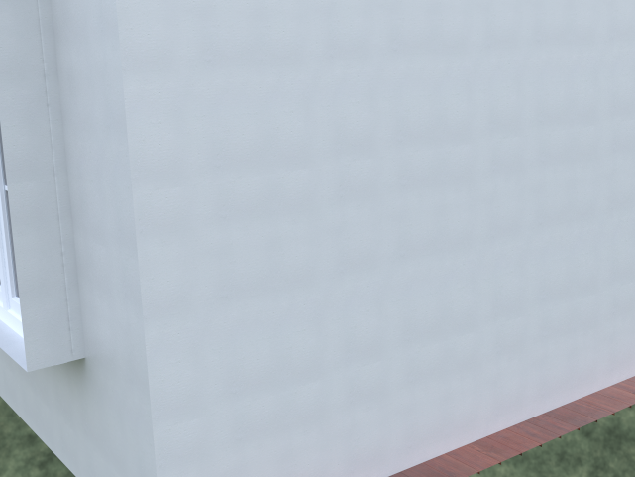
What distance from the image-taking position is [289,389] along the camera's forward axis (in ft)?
12.4

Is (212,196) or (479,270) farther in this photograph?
(479,270)

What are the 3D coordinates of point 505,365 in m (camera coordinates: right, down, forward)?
(0.97, 0.65, 4.57)

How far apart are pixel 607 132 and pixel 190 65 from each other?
2.55 meters

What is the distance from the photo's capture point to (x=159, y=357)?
3410 mm

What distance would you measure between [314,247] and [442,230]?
74cm

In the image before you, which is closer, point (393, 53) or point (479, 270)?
point (393, 53)

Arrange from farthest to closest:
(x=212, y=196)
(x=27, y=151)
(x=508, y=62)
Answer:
(x=508, y=62), (x=27, y=151), (x=212, y=196)

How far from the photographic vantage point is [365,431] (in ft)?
13.4

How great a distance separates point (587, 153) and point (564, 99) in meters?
0.36

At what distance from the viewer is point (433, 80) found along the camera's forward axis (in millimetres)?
4005

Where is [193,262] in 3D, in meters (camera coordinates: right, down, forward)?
(-0.48, 0.09, 3.43)

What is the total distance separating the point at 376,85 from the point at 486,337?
1452 mm

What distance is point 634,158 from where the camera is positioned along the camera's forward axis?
495cm

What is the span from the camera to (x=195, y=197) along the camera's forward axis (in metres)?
3.39

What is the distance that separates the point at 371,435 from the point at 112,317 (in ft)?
4.36

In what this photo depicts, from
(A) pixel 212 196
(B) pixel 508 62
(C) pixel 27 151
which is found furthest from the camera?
(B) pixel 508 62

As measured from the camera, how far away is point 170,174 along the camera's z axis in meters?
3.32

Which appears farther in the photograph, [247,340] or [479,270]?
[479,270]

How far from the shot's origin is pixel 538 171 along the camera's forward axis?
4507 millimetres

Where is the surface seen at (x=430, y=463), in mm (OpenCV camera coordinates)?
(543, 1080, 4311)

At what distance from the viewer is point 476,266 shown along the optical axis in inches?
171

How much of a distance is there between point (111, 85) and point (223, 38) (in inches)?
18.5
